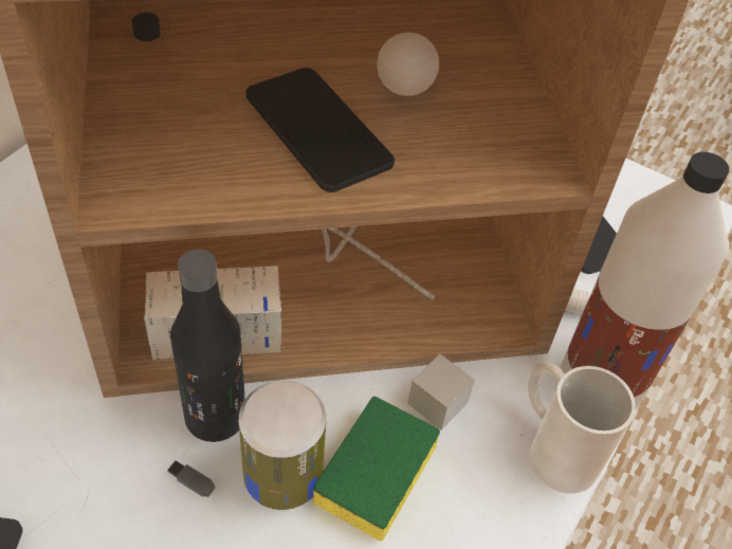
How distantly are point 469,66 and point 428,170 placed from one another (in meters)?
0.156

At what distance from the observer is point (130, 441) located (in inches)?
33.21

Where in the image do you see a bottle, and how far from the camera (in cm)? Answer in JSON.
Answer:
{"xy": [206, 351], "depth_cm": 73.8}

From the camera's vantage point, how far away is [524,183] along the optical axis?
75.7 centimetres

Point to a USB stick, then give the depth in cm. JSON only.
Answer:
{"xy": [191, 478], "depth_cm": 81.3}

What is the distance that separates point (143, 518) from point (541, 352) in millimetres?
433

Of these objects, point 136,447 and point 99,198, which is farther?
point 136,447

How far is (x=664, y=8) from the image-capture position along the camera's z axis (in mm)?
610

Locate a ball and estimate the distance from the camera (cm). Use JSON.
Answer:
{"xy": [407, 63], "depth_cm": 77.7}

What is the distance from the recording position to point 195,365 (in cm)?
74.8

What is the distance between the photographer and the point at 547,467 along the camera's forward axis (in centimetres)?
82.7

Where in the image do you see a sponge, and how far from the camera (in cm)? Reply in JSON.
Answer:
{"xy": [376, 468], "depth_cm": 80.8}

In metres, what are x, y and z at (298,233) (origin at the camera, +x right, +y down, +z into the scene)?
(-0.076, -0.047, 1.004)

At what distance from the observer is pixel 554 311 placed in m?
0.881

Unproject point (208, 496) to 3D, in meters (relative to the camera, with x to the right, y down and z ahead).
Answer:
(-0.144, 0.203, 0.812)

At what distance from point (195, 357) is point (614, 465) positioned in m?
1.357

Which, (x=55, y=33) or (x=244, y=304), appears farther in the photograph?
(x=244, y=304)

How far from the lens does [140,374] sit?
87.1 centimetres

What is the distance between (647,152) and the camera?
251.1 cm

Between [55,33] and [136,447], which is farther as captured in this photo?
[136,447]

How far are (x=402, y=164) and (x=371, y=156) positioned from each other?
28 mm
